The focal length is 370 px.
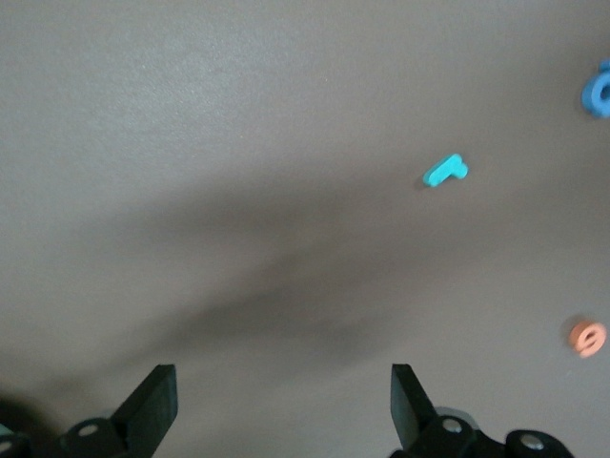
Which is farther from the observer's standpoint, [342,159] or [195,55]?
[342,159]

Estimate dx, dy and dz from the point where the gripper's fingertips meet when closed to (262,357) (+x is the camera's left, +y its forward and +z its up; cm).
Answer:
(1.9, 7.3, -1.7)

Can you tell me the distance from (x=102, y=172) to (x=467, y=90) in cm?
21.9

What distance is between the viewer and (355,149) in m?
0.221

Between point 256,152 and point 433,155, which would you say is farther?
point 433,155

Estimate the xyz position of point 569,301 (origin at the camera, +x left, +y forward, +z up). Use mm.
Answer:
(-200, 280, -53)

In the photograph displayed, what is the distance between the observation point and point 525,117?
24.0 centimetres

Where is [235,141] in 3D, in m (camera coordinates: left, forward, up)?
(0.040, 0.206, 0.051)

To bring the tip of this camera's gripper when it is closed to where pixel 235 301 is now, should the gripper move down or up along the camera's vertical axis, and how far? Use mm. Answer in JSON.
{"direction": "up", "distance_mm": 21}

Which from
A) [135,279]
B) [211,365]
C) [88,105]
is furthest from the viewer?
[211,365]

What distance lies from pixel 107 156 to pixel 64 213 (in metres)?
0.038

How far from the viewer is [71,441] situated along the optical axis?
9.9cm

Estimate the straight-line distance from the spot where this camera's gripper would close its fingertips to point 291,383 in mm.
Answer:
89

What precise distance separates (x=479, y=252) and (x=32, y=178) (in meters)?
0.273

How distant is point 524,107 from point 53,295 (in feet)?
1.010

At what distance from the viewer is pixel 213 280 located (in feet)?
0.723

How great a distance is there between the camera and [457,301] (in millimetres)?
259

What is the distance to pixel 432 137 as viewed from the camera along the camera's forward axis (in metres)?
0.230

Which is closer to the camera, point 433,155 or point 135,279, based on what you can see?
point 135,279

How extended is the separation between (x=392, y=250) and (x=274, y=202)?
8.3 cm

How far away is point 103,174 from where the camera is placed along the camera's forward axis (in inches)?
7.73

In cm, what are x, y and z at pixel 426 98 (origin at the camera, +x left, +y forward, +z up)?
(-7.2, 22.4, 8.2)

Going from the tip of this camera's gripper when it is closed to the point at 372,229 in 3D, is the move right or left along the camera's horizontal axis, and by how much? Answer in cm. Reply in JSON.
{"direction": "right", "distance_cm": 5.1}

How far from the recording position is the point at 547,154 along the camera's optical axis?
0.249m

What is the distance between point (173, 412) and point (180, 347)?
7.9cm

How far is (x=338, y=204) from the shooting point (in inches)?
8.91

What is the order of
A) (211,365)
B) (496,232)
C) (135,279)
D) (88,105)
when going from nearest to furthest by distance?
(88,105) → (135,279) → (211,365) → (496,232)
